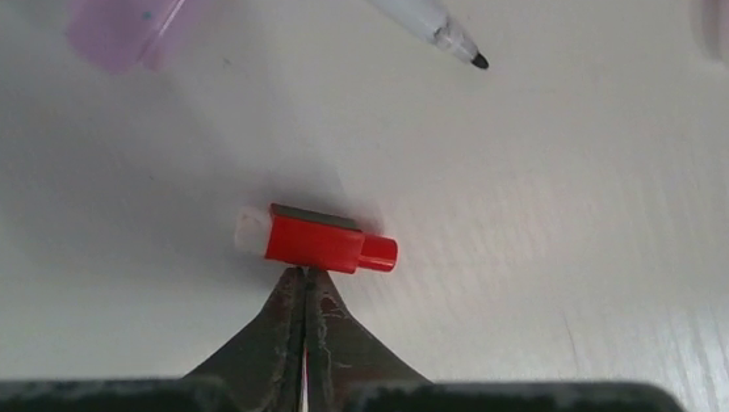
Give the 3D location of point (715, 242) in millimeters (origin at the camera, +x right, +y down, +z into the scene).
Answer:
(104, 11, 178)

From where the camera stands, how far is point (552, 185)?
0.161 m

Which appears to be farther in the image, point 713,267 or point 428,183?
point 713,267

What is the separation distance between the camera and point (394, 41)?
141 millimetres

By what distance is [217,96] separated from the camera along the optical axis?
134 millimetres

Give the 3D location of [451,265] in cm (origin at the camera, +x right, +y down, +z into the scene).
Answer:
(2.4, 1.7, 16.0)

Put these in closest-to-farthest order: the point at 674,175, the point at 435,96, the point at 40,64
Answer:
1. the point at 40,64
2. the point at 435,96
3. the point at 674,175

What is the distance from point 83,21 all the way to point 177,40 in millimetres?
24

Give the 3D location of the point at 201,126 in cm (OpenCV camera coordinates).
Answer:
(-4.0, -1.9, 13.5)

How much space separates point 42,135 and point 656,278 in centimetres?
17.5

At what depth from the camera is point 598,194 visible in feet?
0.542

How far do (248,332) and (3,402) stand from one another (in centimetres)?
6.7

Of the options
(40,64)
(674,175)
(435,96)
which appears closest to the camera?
(40,64)

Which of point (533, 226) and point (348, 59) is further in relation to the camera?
point (533, 226)

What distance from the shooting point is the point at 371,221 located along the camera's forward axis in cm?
15.1

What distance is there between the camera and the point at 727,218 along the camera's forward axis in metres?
0.177

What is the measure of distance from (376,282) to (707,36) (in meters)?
0.111

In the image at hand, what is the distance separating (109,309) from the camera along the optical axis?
141 mm

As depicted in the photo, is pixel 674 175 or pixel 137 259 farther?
pixel 674 175

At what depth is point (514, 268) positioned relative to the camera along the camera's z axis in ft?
0.541

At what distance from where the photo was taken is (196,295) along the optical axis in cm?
14.5

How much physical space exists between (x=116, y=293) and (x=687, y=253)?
0.165 meters

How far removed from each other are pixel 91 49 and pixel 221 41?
31mm
